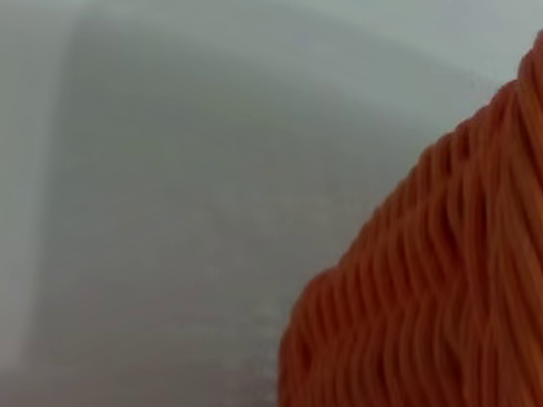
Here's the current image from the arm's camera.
I need to know if the surface at (275, 119) is closer than 69 centimetres to the camera.
Yes.

From the camera, how far is the surface at (39, 256)?
About 25 centimetres.

Work out how far the surface at (275, 119) is from the surface at (158, 145).
About 4 centimetres.

From the camera's point of view, is the surface at (113, 121) more than 18 centimetres away?
Yes.

From the camera, how far is the surface at (222, 84)?
About 29 centimetres.

From the camera, how far is the surface at (318, 90)?
About 31 centimetres.

Depth of the surface at (39, 113) from the viewer?
About 26 centimetres.

